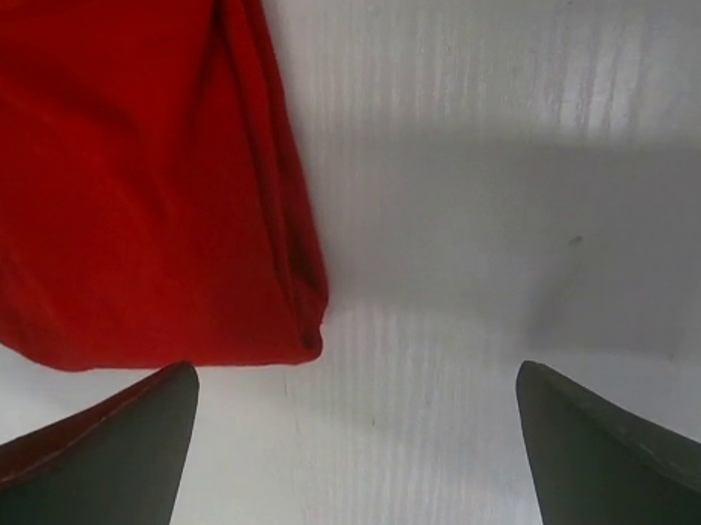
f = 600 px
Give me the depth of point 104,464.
Point 104,464 sits about 96 mm away.

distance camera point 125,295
The depth is 187 mm.

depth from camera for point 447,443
182 mm, roughly.

